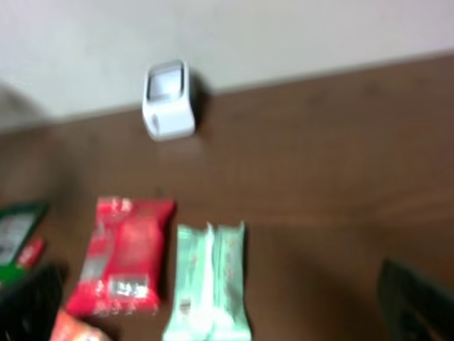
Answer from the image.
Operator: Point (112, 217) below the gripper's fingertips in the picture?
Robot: no
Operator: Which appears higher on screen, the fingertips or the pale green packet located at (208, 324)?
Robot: the fingertips
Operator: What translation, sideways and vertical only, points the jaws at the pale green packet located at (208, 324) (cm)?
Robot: left 0.7 cm; down 17.2 cm
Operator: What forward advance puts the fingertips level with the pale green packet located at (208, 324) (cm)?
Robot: about 12.9 cm
